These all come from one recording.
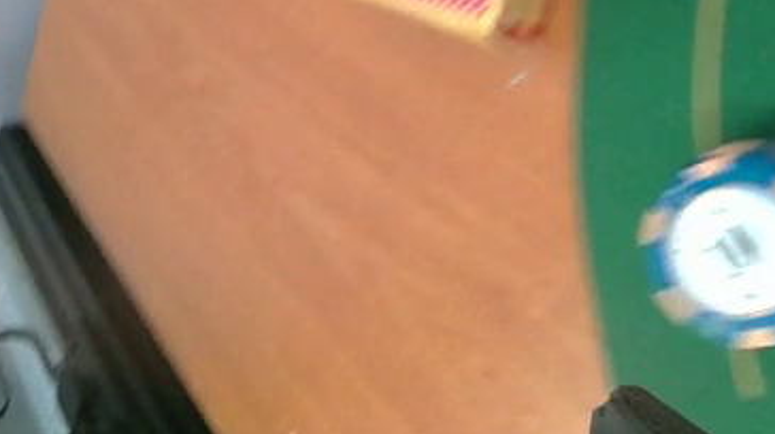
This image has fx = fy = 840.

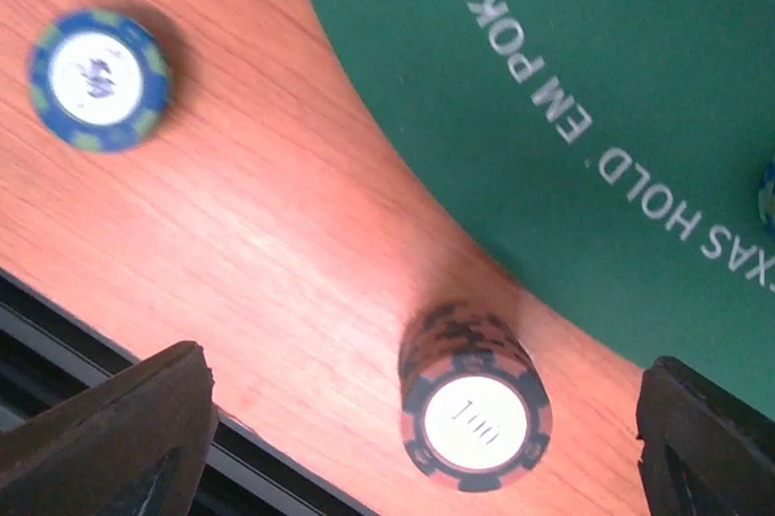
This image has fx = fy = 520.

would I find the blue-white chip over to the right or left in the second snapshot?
Left
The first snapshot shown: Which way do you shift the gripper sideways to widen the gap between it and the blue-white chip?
Left
